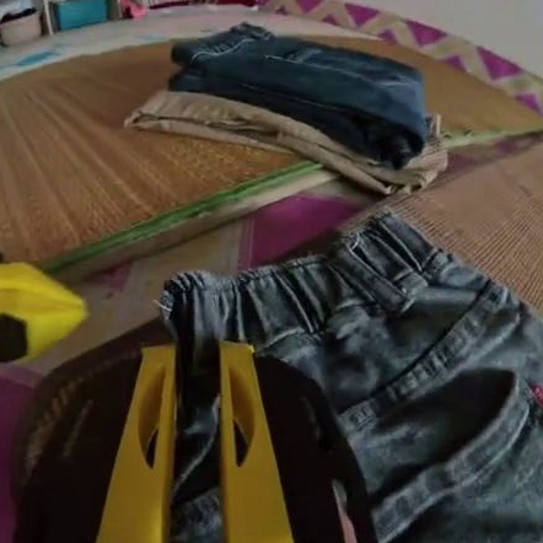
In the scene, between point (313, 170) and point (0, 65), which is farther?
point (0, 65)

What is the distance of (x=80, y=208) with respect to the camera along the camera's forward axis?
35.3 cm

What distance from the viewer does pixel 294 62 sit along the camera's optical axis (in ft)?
1.590

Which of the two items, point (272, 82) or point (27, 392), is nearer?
point (27, 392)

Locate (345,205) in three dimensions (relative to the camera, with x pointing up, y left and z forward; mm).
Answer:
(78, -88, 415)

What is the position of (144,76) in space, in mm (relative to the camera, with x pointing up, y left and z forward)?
(474, 273, 742)

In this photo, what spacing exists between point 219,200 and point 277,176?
0.291 feet

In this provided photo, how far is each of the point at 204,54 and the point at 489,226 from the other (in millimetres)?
488

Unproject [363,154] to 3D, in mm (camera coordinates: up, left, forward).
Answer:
(156, -122, 455)

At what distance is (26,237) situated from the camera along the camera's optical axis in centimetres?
31.3

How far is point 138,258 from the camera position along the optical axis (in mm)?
313

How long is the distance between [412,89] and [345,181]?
0.644 ft

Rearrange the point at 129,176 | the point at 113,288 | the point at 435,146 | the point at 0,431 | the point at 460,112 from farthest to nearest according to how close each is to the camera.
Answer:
the point at 460,112, the point at 435,146, the point at 129,176, the point at 113,288, the point at 0,431

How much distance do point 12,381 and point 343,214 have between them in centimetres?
36.7

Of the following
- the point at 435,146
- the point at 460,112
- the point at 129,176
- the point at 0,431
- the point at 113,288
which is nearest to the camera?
the point at 0,431

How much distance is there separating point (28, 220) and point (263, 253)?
0.264 m

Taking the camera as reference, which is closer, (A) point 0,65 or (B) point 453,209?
(B) point 453,209

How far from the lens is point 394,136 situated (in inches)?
16.97

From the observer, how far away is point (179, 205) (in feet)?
1.174

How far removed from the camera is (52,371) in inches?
8.60

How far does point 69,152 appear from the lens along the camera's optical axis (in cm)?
44.9

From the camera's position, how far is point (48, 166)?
0.421m

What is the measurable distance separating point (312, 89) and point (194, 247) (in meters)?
0.289
